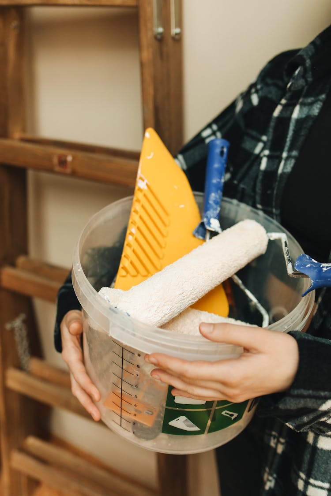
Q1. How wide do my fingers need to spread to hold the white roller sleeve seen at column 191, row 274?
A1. Around 47 mm

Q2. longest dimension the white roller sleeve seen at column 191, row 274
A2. Around 178 mm

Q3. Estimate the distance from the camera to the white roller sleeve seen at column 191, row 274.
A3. Around 714 mm

